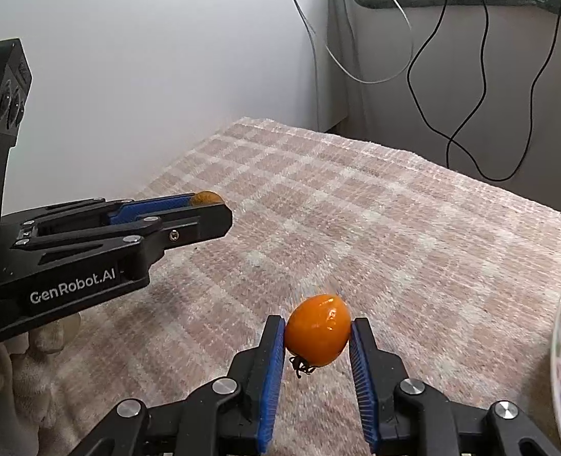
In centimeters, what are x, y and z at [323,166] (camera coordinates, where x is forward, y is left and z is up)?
(29.1, -4.0, 5.8)

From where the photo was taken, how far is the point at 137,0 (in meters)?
0.27

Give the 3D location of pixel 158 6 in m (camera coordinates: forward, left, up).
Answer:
(0.291, 0.154, 0.266)

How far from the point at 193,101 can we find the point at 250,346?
0.33m

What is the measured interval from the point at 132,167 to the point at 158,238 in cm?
27.6

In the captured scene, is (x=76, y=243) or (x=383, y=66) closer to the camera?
(x=76, y=243)

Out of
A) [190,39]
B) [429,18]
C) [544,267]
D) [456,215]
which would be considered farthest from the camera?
[429,18]

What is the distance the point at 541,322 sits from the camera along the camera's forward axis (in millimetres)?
134

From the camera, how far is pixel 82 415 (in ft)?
0.50

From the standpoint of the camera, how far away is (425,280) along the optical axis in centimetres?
18.1

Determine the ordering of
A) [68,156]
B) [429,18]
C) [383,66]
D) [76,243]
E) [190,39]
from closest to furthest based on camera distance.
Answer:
1. [76,243]
2. [68,156]
3. [190,39]
4. [429,18]
5. [383,66]

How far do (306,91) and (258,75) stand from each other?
0.12 metres

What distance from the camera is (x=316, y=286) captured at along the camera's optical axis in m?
0.20

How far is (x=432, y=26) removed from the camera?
37.9 centimetres

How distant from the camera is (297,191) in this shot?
0.889ft

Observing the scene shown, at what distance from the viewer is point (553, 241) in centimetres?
17.0

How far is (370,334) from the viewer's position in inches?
4.00

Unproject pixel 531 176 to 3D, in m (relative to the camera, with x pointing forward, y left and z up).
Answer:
(0.416, -0.429, 0.097)

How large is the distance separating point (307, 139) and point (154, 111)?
195 mm

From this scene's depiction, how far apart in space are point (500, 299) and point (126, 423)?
7.77 inches

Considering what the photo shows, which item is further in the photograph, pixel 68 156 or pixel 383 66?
pixel 383 66

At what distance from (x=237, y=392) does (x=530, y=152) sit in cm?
55.9

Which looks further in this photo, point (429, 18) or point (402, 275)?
point (429, 18)
